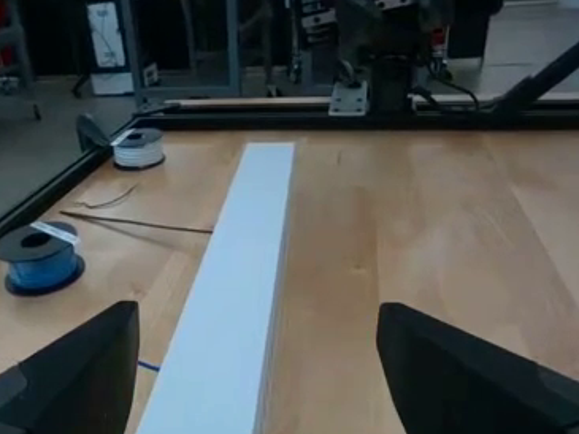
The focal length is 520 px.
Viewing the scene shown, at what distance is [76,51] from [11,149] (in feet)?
4.723

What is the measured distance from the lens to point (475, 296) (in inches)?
15.28

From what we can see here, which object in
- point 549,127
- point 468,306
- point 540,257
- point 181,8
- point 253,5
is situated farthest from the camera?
point 181,8

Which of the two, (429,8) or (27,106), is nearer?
(429,8)

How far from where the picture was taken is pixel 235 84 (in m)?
2.820

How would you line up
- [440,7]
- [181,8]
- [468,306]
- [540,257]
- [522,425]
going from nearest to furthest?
[522,425] → [468,306] → [540,257] → [440,7] → [181,8]

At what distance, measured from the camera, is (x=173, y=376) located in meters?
0.242

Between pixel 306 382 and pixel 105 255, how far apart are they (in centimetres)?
23.0

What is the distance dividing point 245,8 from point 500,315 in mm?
3005

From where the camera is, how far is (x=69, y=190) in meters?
0.570

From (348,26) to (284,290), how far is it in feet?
0.921

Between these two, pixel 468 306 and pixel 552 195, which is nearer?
pixel 468 306

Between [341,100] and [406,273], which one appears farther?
[341,100]

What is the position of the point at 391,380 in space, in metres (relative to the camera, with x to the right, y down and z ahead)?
(0.020, 0.032, 0.104)

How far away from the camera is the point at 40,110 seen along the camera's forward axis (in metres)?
3.594

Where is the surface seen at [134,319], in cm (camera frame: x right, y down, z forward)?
(-3.0, 2.0, 9.7)

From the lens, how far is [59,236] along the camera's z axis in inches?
16.03

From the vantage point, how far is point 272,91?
330.0 cm

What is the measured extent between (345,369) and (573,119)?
535mm

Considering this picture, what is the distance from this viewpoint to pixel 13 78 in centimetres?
390.2

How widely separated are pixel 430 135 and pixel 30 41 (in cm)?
427.1

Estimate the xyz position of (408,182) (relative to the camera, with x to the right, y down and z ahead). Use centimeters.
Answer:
(12.3, -3.6, 57.0)

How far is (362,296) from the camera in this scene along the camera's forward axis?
390 millimetres
